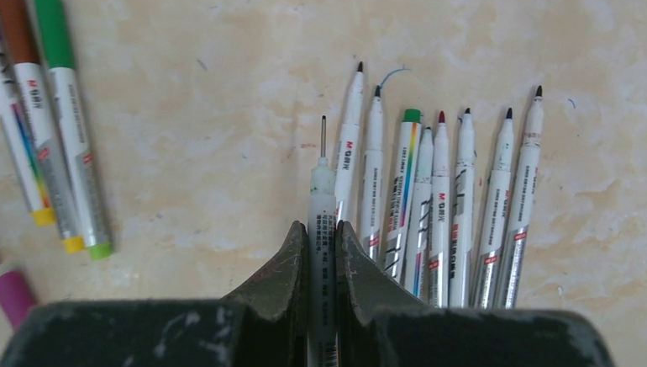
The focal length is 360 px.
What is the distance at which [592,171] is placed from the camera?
204mm

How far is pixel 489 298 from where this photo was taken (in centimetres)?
19.2

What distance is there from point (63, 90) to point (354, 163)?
0.154 m

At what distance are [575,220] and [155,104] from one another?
246mm

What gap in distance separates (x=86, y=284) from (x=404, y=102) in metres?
0.199

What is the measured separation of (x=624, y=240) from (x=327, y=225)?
7.49 inches

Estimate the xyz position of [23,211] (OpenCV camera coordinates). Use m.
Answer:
(-0.159, 0.015, 0.197)

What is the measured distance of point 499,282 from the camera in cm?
19.5

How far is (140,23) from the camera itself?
19.9 centimetres

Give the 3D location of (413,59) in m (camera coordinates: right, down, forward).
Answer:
(0.051, -0.070, 0.203)

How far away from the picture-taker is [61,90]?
0.187 m

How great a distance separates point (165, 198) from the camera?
199 millimetres

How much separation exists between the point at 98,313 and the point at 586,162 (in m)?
0.244

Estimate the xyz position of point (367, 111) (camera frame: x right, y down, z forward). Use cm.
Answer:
(2.5, -4.0, 20.1)

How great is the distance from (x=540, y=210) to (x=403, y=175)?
85 mm

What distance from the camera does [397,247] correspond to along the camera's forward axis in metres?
0.191

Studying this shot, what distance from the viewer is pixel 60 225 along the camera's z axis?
189mm

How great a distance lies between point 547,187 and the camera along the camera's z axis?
0.667ft
